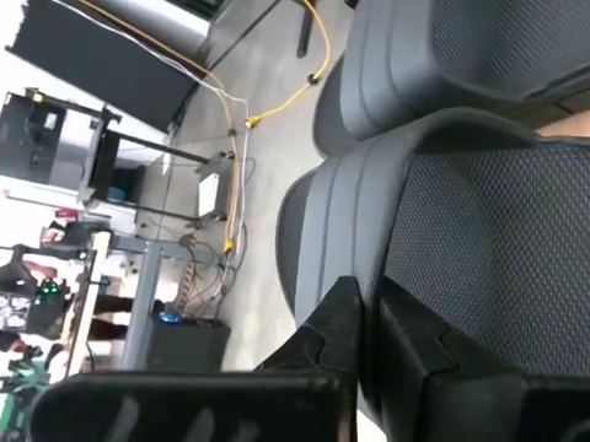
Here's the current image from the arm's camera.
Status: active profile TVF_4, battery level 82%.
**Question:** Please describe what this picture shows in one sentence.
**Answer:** The picture shows a tilted close view of a pair of dark slide sandals beside black gripper fingers, with a grey floor, cables and assorted equipment in the background.

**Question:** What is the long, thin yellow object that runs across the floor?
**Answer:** It appears to be a cable.

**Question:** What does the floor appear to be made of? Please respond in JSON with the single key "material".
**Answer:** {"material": "concrete"}

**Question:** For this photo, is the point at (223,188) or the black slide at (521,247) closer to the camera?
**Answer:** the black slide at (521,247)

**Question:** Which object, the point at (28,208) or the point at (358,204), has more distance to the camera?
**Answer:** the point at (28,208)

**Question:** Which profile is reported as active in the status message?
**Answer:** Profile TVF_4.

